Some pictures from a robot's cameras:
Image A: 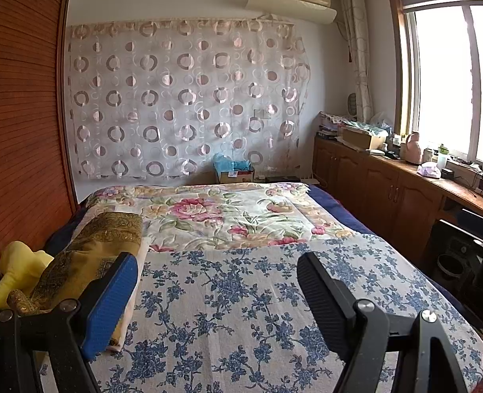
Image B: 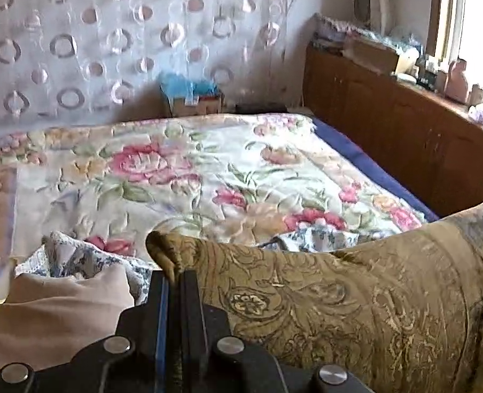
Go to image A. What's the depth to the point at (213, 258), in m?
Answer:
About 0.45m
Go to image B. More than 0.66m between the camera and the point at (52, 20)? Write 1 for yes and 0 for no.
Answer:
1
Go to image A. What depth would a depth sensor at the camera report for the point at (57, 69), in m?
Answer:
About 0.82m
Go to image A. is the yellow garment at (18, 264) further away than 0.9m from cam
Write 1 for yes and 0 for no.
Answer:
0
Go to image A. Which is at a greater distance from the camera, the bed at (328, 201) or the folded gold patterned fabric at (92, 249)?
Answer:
The bed
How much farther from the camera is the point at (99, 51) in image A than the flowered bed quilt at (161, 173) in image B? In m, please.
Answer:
0.58m
